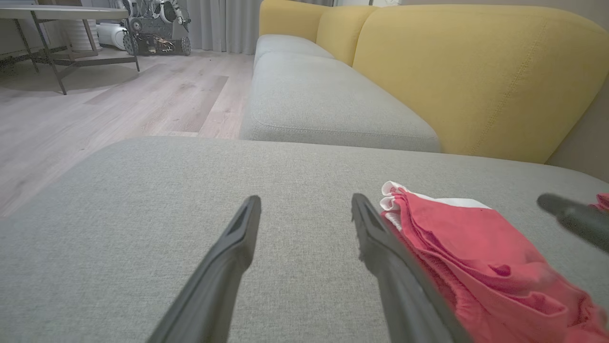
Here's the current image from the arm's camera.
What's the z-distance of pixel x=86, y=78 from the camera? Answer in cm.
Roughly 165.3 centimetres.
Does pixel x=160, y=288 lie farther from the camera than pixel x=485, y=164? Answer yes or no.
No.
Which is at a greater distance from the camera, pixel x=57, y=75 or pixel x=535, y=279?
Pixel x=57, y=75.
Pixel x=540, y=294 — depth? Answer in cm.
Roughly 11.6 centimetres.
What distance is pixel x=353, y=112 from the camera at? Answer in cm.
Roughly 63.8 centimetres.
